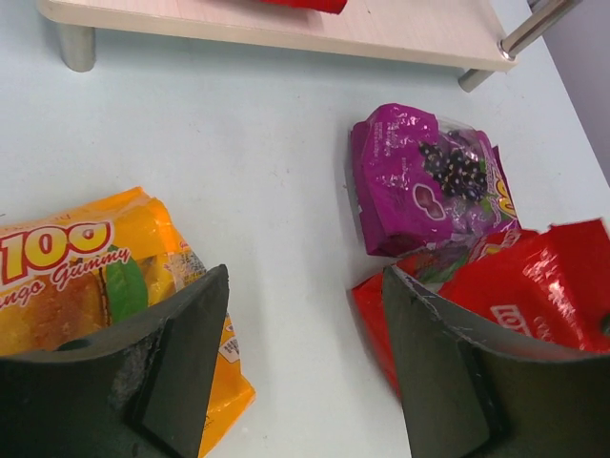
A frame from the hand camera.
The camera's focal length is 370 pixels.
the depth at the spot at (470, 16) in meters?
The spot at (470, 16) sits about 0.444 m away.
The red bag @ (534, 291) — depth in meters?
Estimated at 0.201 m.
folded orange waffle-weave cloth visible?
No
